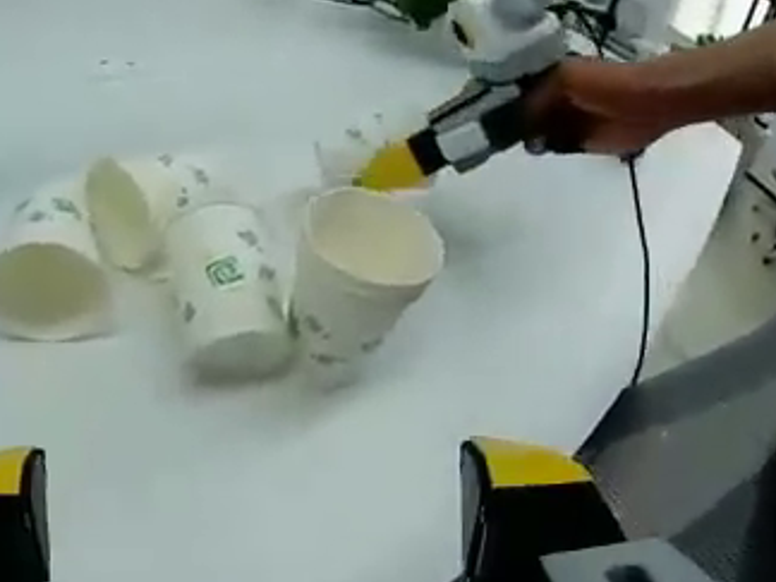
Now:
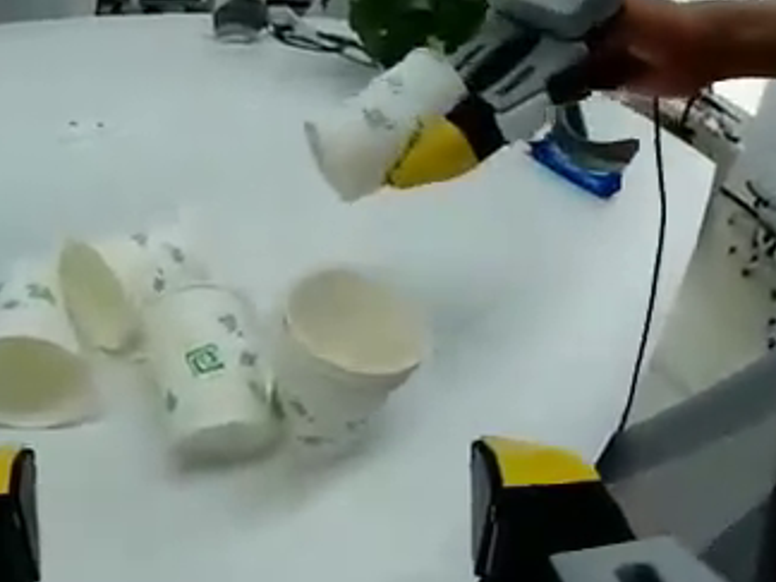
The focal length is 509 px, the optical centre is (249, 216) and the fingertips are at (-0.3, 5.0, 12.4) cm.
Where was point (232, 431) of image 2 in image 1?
[249, 342]
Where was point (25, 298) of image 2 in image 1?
[50, 210]
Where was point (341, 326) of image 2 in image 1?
[359, 238]
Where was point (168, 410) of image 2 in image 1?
[186, 321]
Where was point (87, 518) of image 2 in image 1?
[100, 428]
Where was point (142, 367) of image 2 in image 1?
[162, 286]
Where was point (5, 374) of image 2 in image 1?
[27, 284]
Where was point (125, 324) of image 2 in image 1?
[147, 245]
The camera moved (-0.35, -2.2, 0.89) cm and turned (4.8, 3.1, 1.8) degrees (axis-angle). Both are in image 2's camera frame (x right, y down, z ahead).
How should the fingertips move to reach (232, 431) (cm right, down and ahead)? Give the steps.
Match in image 1: (249, 342)
Lens distortion: too large to triangulate
Depth by eye ≈ 24.2 cm
Right of the camera ≈ -0.9 cm
Down from the camera ≈ 10.9 cm
Offset = (right, down, depth) − fingertips = (-0.9, 10.9, 24.2) − (-0.3, 5.0, 12.4) = (-0.6, 5.9, 11.8) cm
If I closed now, would that point be between the fingertips? no
